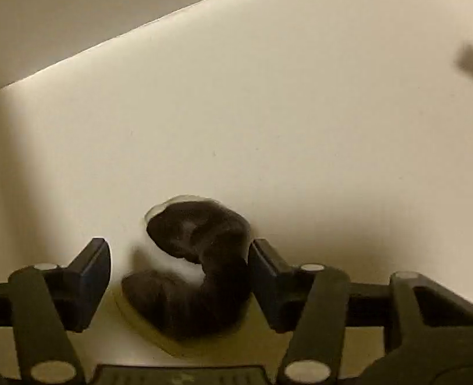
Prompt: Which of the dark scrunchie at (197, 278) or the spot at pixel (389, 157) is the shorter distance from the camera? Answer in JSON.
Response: {"result": "dark scrunchie at (197, 278)"}

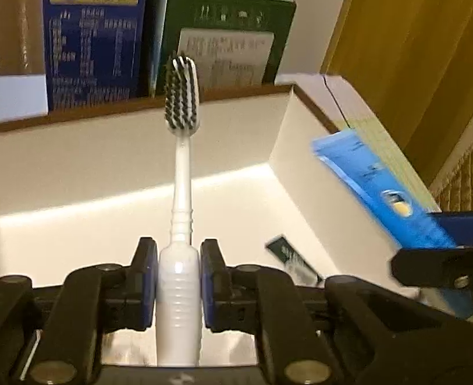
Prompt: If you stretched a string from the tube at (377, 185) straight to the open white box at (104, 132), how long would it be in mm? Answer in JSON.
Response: {"result_mm": 248}

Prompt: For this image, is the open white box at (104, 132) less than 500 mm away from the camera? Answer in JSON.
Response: {"result": true}

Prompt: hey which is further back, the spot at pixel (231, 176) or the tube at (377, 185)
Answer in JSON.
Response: {"result": "spot at pixel (231, 176)"}

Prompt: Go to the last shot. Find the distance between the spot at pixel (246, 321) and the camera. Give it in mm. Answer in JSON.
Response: {"result_mm": 101}

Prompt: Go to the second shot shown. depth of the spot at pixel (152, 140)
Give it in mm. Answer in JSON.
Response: {"result_mm": 398}

